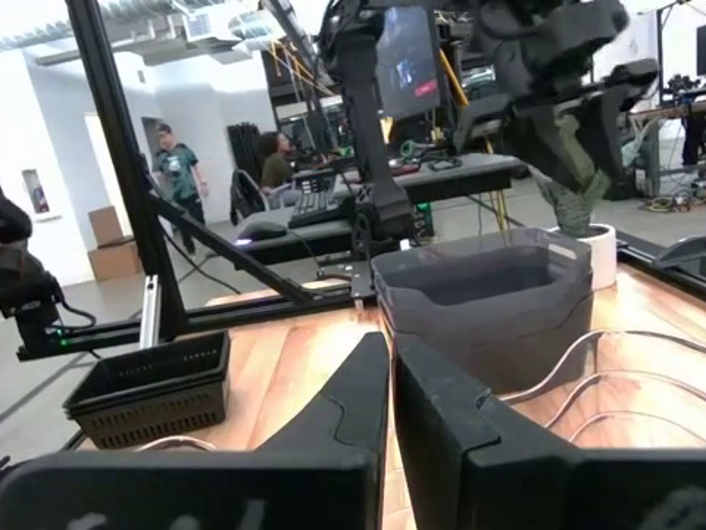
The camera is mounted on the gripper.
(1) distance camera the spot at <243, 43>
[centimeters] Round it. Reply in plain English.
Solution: Close to 458 cm.
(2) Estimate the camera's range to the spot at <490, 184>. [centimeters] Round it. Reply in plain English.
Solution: 105 cm, roughly.
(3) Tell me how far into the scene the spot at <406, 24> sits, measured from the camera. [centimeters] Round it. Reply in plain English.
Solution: 107 cm.
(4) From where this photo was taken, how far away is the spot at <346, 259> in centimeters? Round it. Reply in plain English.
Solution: Estimated at 106 cm.
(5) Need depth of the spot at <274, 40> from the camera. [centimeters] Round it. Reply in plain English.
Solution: The spot at <274, 40> sits about 460 cm away.
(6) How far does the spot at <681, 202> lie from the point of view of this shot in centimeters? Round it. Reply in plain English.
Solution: It's 366 cm away.
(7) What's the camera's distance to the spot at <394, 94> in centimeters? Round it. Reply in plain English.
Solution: 125 cm.
